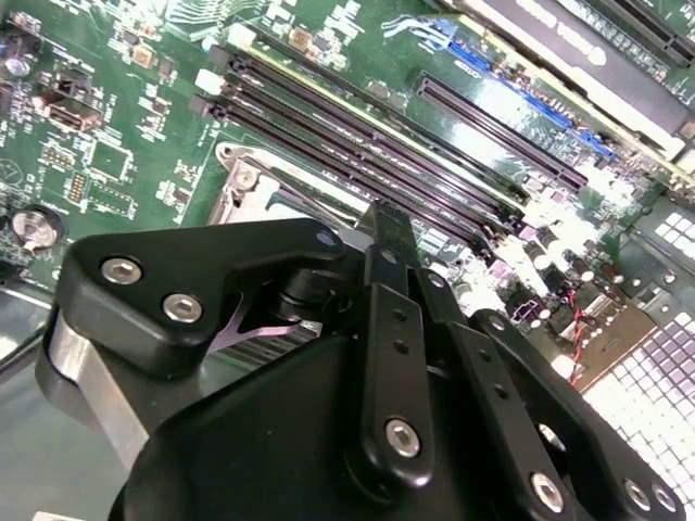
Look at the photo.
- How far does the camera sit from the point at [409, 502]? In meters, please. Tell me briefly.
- In this image, the depth of the point at [409, 502] is roughly 0.062m.
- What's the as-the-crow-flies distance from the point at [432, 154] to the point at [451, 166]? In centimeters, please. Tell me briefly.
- The distance from the point at [432, 154] to the point at [451, 166] is 1.1cm.
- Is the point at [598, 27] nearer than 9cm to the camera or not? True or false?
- False.
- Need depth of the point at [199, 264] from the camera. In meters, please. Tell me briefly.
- The estimated depth of the point at [199, 264] from the camera is 0.086m.
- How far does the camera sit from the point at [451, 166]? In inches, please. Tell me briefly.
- Relative to the camera, the point at [451, 166] sits at a depth of 7.7in.
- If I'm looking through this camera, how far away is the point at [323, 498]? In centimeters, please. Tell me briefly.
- The point at [323, 498] sits 5.8cm from the camera.
